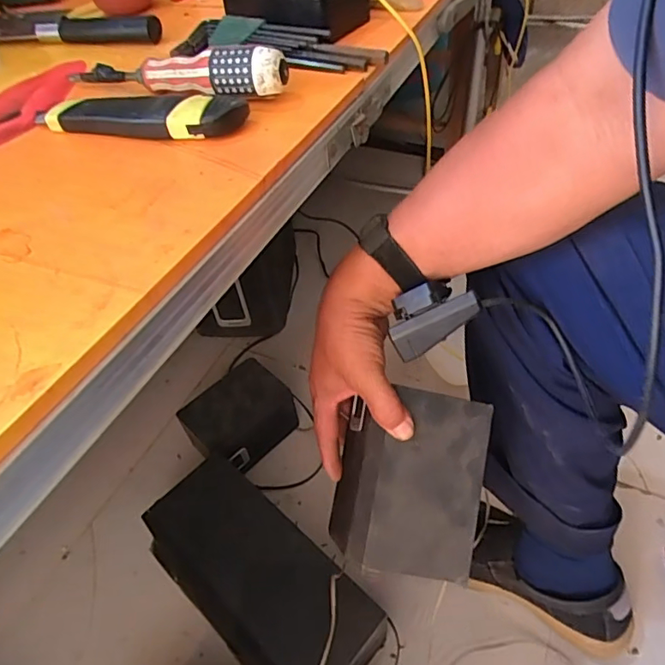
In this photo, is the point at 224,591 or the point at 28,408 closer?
the point at 28,408

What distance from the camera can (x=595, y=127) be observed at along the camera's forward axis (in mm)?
278

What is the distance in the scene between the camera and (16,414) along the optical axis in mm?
196

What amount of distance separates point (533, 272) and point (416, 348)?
0.101 m

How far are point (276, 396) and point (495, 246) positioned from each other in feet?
1.514

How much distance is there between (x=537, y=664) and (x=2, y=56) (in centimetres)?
83.0

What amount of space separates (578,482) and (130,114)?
484mm

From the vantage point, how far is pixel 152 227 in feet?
0.902

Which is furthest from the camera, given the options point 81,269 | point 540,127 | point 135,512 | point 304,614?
point 135,512

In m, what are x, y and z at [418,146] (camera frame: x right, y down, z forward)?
(0.227, -0.489, 1.341)

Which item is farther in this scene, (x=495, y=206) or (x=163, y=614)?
(x=163, y=614)

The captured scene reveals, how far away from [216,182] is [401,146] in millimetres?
1126

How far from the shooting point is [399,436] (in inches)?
15.44

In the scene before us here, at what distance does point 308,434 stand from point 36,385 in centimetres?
60.9

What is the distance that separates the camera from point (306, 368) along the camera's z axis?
2.880 ft

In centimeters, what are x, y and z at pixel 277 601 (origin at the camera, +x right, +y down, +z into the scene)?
(-5.8, 28.1, 53.3)

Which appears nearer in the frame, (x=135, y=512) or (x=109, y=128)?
(x=109, y=128)

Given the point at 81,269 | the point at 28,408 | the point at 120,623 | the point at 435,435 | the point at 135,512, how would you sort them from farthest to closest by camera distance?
the point at 135,512, the point at 120,623, the point at 435,435, the point at 81,269, the point at 28,408

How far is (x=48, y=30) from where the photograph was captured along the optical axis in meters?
0.475

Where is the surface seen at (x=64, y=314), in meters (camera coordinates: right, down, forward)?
(-0.122, -0.008, 0.233)

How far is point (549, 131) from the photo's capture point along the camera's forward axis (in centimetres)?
28.8

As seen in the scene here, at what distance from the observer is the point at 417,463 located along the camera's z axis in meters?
0.396

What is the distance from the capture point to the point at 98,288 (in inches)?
9.56
